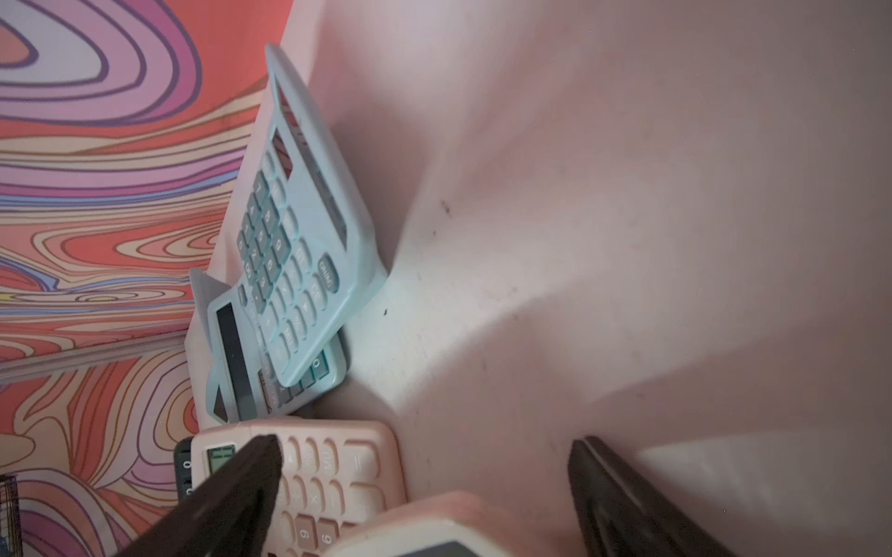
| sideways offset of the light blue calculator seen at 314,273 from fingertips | 2.5 in to the left |
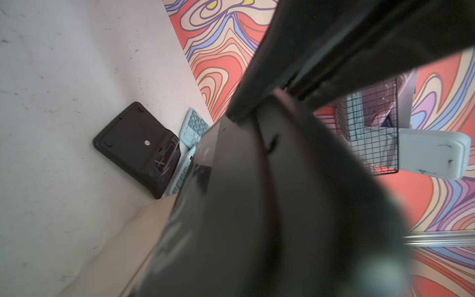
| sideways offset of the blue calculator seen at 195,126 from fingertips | 3.8 in to the left |
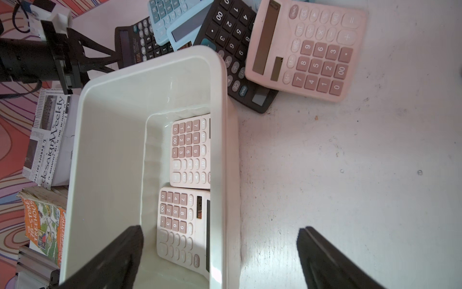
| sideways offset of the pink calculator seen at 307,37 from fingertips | 4.6 in to the right |
